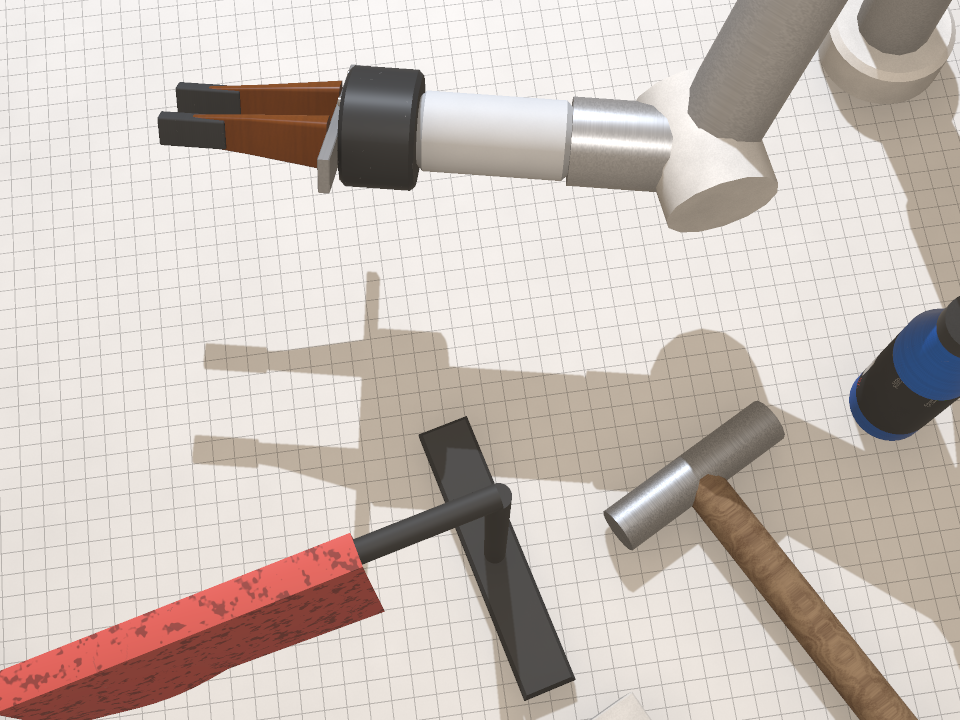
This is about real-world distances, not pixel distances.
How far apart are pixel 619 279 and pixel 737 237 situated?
78 mm

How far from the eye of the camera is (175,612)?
21.78 inches

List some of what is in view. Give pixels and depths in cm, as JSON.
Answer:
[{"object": "hammer", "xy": [755, 551], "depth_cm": 70.7}]

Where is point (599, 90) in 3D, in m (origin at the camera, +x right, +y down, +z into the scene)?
(0.076, -0.172, 0.823)

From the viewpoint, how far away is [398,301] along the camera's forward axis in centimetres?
77.9

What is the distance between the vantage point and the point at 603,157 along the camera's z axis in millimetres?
656

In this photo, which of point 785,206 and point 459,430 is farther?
point 785,206

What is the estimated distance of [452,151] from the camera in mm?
661

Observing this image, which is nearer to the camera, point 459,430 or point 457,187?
point 459,430

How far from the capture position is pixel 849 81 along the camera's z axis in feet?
2.649

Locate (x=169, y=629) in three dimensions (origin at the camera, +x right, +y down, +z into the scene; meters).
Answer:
(-0.133, 0.115, 0.551)

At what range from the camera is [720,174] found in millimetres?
639

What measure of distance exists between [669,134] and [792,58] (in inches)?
2.80

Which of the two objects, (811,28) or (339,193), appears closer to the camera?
(811,28)

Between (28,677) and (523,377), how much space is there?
13.08 inches

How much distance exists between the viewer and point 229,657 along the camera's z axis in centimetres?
61.6

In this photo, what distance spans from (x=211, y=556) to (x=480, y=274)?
23.0cm

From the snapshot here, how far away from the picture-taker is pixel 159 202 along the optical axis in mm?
799
